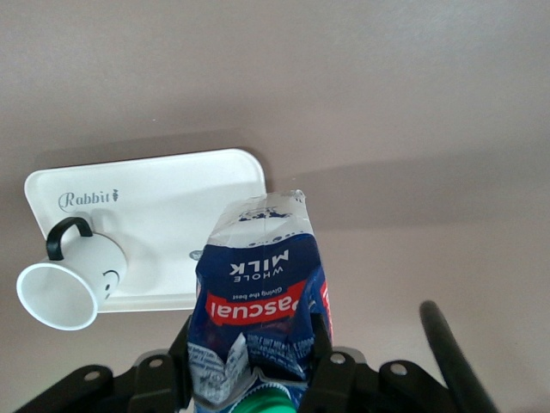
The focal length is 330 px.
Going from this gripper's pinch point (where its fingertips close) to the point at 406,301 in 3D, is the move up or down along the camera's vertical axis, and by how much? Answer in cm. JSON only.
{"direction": "down", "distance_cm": 6.9}

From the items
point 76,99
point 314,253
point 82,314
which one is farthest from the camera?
point 82,314

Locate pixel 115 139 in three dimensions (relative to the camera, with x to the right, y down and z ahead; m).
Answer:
(-0.192, -0.081, 0.392)

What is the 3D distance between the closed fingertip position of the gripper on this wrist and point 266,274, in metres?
0.029

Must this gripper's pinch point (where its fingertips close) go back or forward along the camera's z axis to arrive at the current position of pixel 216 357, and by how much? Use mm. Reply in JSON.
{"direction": "back", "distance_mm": 43}

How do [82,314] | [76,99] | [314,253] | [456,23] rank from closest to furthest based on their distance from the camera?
[314,253], [456,23], [76,99], [82,314]

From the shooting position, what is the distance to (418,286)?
44.3 centimetres

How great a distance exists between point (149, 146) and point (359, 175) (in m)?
0.250

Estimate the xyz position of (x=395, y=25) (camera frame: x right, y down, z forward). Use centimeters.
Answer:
(11.6, -17.9, 32.3)

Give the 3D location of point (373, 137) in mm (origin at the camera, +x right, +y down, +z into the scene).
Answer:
(107, -78, 369)

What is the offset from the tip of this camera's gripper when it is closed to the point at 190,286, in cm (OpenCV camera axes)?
(-11.1, 5.1, 30.1)

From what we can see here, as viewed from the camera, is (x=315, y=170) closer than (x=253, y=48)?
No

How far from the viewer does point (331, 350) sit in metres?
0.122

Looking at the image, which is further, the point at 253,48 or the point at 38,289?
the point at 38,289

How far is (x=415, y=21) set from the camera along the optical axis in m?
0.321

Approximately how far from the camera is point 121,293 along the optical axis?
480 mm

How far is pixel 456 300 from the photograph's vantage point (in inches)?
17.63

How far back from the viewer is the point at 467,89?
342mm

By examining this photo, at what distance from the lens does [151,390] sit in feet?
0.309

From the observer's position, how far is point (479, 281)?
17.05 inches

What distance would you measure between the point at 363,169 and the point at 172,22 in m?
0.257

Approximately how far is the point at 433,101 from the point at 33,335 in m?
0.678

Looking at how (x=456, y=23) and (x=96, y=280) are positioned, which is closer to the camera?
(x=456, y=23)

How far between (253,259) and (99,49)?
319 mm

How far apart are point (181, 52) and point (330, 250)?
28.9 cm

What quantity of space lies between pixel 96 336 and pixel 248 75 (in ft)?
1.537

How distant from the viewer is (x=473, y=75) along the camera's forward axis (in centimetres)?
33.6
